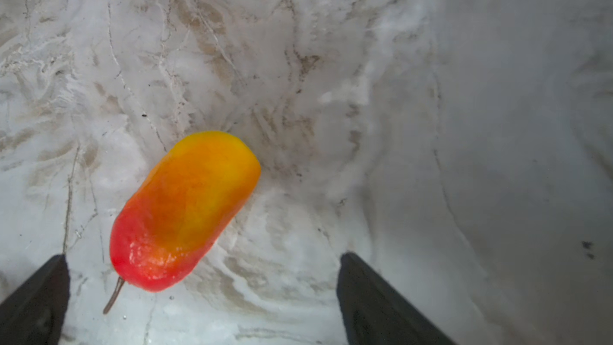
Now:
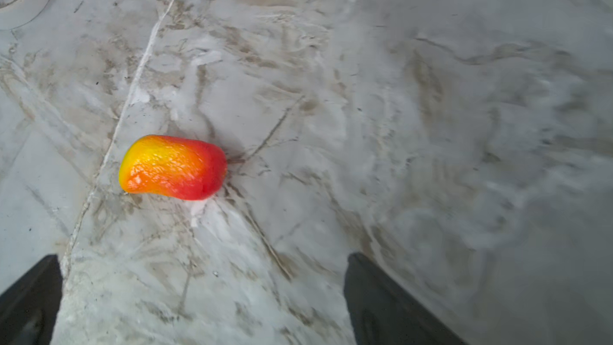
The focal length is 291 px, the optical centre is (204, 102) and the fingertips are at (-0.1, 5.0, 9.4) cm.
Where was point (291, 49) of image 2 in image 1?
[37, 96]
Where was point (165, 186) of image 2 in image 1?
out of view
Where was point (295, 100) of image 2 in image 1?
[72, 161]
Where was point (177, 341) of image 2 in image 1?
out of view
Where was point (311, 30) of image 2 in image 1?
[48, 52]
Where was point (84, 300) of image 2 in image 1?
out of view
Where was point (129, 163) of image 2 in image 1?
out of view
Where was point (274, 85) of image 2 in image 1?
[40, 160]
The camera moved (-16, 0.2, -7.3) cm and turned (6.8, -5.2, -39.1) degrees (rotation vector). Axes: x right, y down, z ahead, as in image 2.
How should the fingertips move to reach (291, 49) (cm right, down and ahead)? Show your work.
In image 1: (37, 96)
Lens distortion: small
Corrected for the turn = (37, 96) rotated by (-6.8, 5.2, 39.1) degrees = (98, 38)
Disparity in x = 98 - 291 = -193 px
Pixels from centre = 98 - 204 = -106 px
Depth = (focal length * move right - pixels from centre * move ahead) / disparity = (291 * (-16) - (-106) * (-7.3)) / (-193) = (-4656 - 773.8) / (-193) = -5429.8 / (-193) = 28.1 cm
Right of the camera: about 8.4 cm
Down from the camera: about -4.8 cm
From the fingertips = (right, down, depth) - fingertips = (8.4, -4.8, 28.1) - (-0.1, 5.0, 9.4) = (8.5, -9.8, 18.7) cm
Would the fingertips close on that exact spot? no
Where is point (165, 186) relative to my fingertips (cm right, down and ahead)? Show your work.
In image 1: out of view, so can't triangulate
Depth by eye: about 21.1 cm
Right of the camera: about -2.8 cm
Down from the camera: about 5.7 cm
From the fingertips = (right, down, depth) - fingertips = (-2.8, 5.7, 21.1) - (-0.1, 5.0, 9.4) = (-2.7, 0.7, 11.7) cm
Would the fingertips close on that exact spot? no
